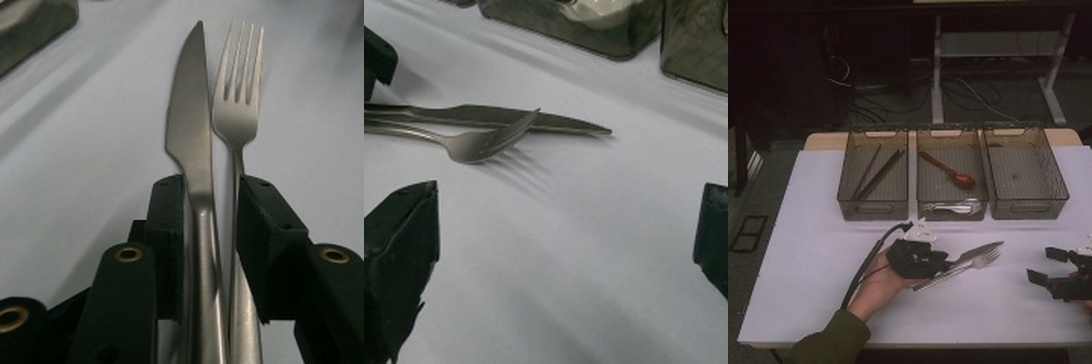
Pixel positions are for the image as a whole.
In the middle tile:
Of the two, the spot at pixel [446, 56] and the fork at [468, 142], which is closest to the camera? fork at [468, 142]
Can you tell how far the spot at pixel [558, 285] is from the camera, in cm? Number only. 14.3
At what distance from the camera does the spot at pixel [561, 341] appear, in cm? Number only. 12.9
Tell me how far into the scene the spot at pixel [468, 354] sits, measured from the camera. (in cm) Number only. 13.1
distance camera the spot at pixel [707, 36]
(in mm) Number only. 184
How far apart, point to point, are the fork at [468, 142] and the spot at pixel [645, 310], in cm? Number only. 12.4
